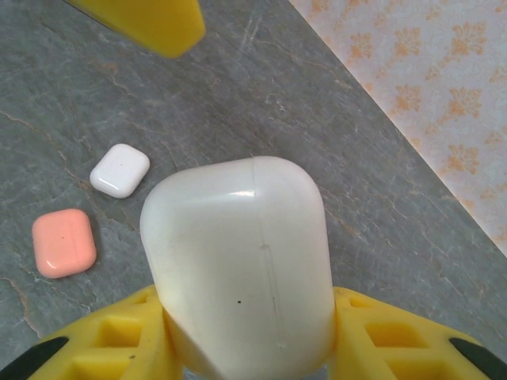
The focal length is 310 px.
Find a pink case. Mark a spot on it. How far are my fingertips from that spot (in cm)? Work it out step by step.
Where the fingertips would meet: pixel (257, 303), depth ≈ 9.3 cm
Pink case: pixel (64, 241), depth ≈ 26.5 cm
Ahead = object depth - fingertip depth = 26.5 - 9.3 = 17.2 cm
Right of the fingertips ≈ -16.6 cm
Down from the fingertips ≈ 1.2 cm
Straight-line distance = √(ahead² + right² + down²) = √(17.2² + (-16.6)² + 1.2²) = 23.9 cm
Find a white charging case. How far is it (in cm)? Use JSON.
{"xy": [242, 253], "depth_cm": 6.8}
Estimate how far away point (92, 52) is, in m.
0.41
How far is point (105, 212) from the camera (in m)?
0.31
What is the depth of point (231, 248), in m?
0.07
